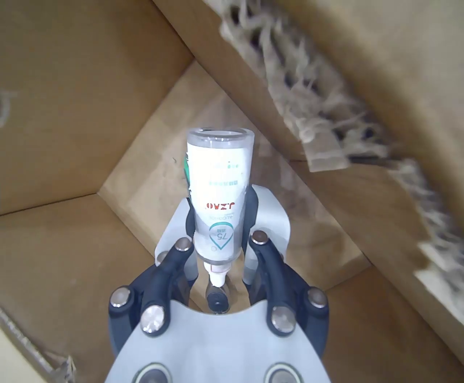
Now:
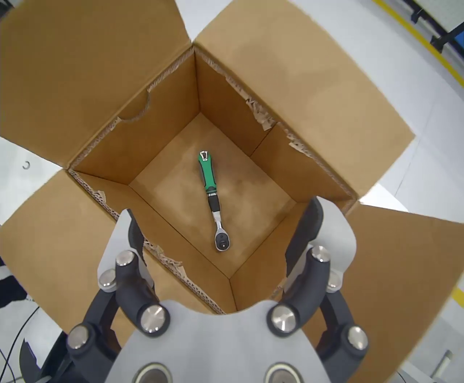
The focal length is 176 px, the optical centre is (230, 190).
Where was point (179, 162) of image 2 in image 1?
[160, 163]
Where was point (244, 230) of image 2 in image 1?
hidden
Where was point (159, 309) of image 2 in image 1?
on the gripper
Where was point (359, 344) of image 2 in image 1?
on the gripper
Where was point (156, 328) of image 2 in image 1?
on the gripper
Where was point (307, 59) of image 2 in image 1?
out of view
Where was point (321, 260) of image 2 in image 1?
moved
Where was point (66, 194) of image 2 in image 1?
out of view
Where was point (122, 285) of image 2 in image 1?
on the gripper
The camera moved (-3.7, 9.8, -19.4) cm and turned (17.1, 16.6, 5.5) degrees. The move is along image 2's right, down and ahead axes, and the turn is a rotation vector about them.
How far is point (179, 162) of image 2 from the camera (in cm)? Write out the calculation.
Match in image 1: (160, 163)
Lens distortion: small
Corrected for the turn = (160, 163) rotated by (-17.1, -16.6, -5.5) degrees = (90, 227)
Parallax in x = 90 − 179 = -89 px
Pixels from centre = 90 − 230 = -140 px
Depth = (focal length × move right − pixels from centre × move ahead) / parallax = (176 × (-3.7) − (-140) × (-19.4)) / (-89) = (-651.2 − 2716) / (-89) = -3367.2 / (-89) = 37.8 cm
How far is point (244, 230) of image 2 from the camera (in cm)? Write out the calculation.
Match in image 1: hidden, so can't triangulate
Depth by eye ≈ 37.7 cm
